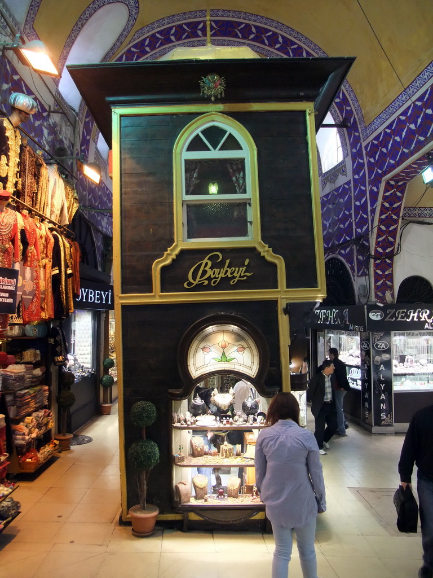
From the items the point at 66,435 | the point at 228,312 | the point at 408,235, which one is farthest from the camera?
the point at 408,235

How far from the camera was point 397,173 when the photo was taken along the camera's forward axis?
841 cm

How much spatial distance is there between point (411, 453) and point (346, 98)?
28.5ft

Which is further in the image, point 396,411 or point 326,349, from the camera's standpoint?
point 326,349

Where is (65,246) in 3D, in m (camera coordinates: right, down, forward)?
(-2.72, -0.77, 7.30)

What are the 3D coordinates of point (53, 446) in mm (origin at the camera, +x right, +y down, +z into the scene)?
(-3119, 3011, 7750)

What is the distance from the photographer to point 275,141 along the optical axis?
5555 millimetres

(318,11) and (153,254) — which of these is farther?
(318,11)

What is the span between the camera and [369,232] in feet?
31.8

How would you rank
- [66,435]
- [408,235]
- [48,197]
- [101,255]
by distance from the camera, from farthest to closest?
[101,255] > [408,235] > [66,435] > [48,197]

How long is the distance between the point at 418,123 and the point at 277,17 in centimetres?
428

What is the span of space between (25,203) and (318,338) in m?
9.81

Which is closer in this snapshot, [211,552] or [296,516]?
[296,516]

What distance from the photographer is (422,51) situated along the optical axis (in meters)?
6.99

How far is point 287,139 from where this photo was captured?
219 inches

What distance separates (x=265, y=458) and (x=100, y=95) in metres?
5.06

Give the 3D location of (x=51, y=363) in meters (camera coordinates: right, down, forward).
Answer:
(-3.27, 1.47, 8.02)

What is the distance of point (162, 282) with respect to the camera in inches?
208

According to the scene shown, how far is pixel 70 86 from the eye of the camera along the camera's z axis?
8961 millimetres

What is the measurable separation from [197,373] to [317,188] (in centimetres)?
295

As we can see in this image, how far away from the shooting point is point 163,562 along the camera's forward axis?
4242 mm

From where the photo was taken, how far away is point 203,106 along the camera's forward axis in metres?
5.51

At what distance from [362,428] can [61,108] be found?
32.1ft
